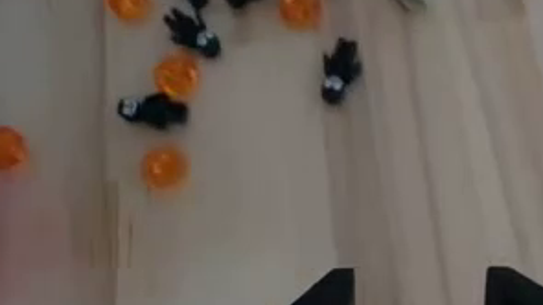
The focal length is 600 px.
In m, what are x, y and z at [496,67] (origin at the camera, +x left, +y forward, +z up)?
(-0.120, 0.312, 0.046)

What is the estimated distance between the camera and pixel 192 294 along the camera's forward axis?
299 millimetres

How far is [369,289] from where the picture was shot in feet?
0.936

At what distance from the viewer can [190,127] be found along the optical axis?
0.329m

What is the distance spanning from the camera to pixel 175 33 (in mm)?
342

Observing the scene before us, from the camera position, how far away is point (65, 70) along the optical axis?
353mm

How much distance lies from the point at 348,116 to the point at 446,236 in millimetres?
80

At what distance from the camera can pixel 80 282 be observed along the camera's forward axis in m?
0.311

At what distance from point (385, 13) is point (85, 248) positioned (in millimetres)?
200

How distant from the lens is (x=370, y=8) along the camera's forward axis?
0.336m

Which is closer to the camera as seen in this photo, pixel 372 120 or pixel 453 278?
pixel 453 278

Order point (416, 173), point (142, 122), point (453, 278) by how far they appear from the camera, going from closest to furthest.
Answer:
point (453, 278) → point (416, 173) → point (142, 122)

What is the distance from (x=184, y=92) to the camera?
0.334 m

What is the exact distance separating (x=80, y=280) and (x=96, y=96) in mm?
99

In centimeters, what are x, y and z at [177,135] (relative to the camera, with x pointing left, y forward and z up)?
(4.8, 32.9, 0.9)

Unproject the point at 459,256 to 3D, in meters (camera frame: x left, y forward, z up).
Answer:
(-0.092, 0.283, -0.050)

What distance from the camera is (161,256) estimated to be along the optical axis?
0.309 meters

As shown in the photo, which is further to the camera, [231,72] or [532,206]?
[231,72]

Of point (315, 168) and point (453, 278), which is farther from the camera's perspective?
point (315, 168)

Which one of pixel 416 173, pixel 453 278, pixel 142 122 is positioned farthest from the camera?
pixel 142 122

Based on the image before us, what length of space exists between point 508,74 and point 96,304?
240 millimetres

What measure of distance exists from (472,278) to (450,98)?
0.312 ft

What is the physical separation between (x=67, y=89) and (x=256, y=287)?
0.152 metres
